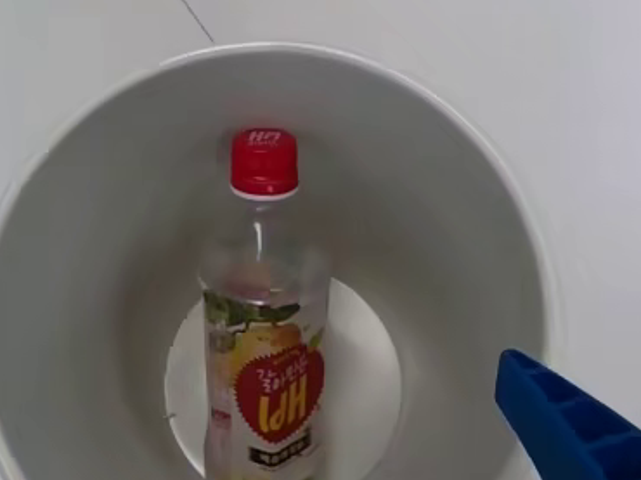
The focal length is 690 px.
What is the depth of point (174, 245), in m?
0.394
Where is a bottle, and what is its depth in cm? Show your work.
Location: (267, 302)
Edges: (205, 318), (324, 318)
Apparent span = 324 - 205 = 119 px
Real span ≈ 5.9 cm
Depth = focal length · real span / apparent span = 690 · 5.9 / 119 = 34.2 cm
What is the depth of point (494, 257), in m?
0.271
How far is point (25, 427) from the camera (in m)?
0.245
